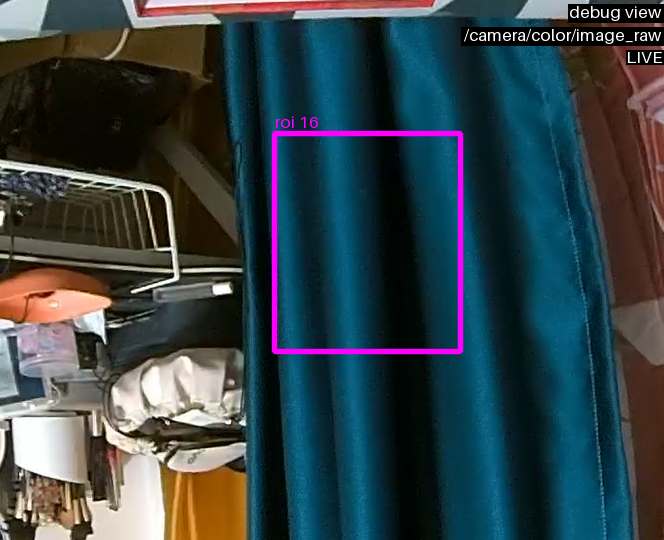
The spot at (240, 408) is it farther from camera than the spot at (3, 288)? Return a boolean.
True
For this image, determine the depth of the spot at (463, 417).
688mm
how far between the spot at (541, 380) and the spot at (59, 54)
823mm
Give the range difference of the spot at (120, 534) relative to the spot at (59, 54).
174mm
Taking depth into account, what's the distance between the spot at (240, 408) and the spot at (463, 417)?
333mm
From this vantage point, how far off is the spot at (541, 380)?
699mm
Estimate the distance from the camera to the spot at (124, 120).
1126mm
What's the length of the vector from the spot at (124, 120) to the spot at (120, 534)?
725mm
